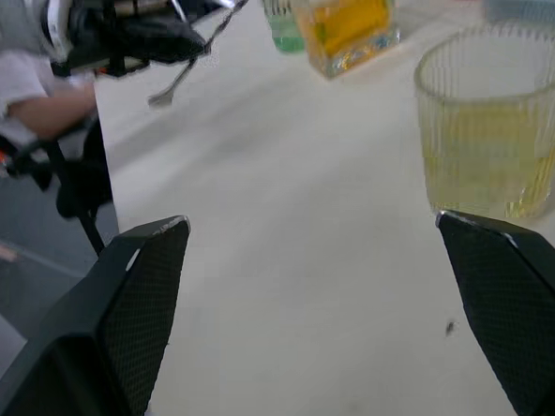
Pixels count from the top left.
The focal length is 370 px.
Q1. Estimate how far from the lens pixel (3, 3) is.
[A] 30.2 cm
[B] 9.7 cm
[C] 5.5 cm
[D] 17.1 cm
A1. [A]

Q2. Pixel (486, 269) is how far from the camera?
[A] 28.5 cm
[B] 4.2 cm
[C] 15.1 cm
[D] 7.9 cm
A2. [D]

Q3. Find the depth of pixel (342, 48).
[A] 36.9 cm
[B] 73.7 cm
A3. [A]

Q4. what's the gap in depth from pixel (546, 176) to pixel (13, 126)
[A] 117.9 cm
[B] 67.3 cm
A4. [B]

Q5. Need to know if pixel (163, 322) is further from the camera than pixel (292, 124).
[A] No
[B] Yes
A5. [A]

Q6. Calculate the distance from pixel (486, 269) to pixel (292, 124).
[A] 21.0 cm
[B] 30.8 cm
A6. [B]

